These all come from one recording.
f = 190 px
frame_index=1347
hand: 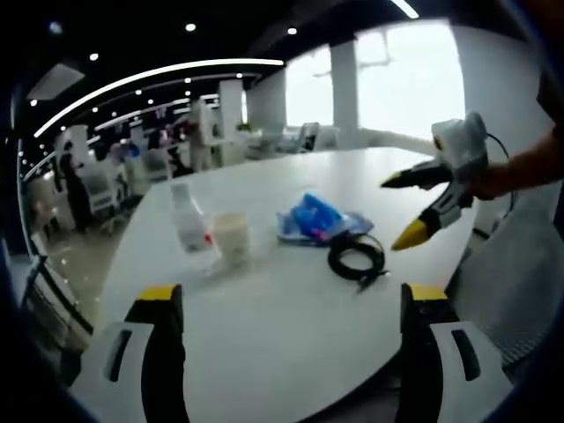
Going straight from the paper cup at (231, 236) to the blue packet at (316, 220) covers 19cm.
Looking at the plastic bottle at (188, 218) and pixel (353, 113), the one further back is pixel (353, 113).
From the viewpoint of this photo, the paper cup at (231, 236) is 30cm away.
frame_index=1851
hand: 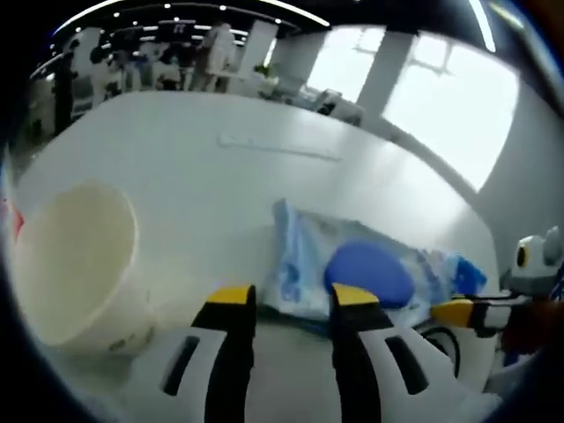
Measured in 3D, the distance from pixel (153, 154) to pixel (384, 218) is 37cm.
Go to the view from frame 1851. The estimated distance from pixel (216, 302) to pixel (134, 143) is 30cm.
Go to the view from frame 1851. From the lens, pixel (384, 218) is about 28cm away.
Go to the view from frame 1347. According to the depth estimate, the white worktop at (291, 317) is 23cm from the camera.
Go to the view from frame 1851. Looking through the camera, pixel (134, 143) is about 22cm away.
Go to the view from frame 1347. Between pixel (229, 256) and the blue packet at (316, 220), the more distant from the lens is the blue packet at (316, 220).
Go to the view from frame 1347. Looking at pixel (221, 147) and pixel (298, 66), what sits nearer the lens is pixel (221, 147).
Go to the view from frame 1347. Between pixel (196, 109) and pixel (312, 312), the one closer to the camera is pixel (312, 312).
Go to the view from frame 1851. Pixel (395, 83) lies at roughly 195cm from the camera.
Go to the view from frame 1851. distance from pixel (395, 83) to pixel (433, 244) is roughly 282cm
